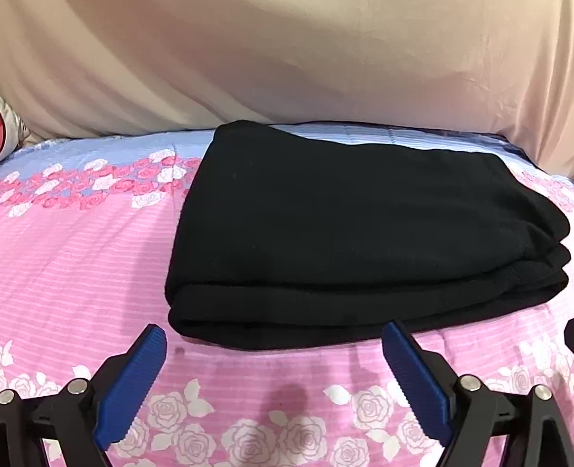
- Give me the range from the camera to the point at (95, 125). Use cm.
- 41.6 centimetres
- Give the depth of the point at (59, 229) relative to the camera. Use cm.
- 23.7 centimetres
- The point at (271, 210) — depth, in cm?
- 17.5 centimetres
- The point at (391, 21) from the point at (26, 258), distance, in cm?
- 47.1 centimetres
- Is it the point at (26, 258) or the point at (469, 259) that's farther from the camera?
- The point at (26, 258)
